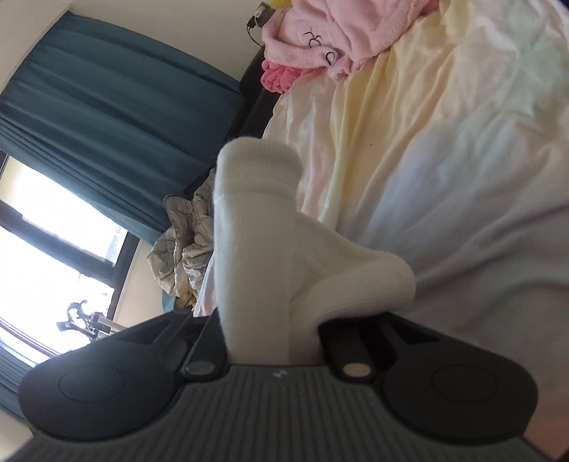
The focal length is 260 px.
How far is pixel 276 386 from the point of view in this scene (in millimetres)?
52

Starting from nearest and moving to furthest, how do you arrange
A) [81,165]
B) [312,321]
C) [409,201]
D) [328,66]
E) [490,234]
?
[312,321], [490,234], [409,201], [328,66], [81,165]

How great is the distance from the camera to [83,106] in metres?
1.177

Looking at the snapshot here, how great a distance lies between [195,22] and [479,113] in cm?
162.7

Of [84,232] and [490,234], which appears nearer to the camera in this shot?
[490,234]

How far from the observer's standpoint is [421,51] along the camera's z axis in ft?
0.702

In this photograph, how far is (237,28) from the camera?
1146mm

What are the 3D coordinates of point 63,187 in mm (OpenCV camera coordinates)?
(-1278, -246, 1176)

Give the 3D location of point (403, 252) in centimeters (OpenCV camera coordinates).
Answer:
(8.8, 1.7, 17.3)

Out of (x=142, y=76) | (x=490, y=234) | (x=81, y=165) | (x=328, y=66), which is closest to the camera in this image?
(x=490, y=234)

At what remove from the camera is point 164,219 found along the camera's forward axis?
1408mm

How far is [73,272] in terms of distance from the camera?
4.555 ft

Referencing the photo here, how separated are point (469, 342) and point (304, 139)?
0.364 meters

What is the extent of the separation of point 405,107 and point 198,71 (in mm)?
1729

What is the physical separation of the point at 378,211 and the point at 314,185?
0.418ft

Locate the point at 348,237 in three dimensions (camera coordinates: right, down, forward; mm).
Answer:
(64, 8, 236)

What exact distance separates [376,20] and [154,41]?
1781 mm

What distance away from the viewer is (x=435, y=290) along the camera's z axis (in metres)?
0.138

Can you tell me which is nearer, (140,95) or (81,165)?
(81,165)

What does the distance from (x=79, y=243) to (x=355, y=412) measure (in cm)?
190.0

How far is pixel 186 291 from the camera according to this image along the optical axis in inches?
45.40

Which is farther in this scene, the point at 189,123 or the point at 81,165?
the point at 189,123

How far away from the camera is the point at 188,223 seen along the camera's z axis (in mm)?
1127
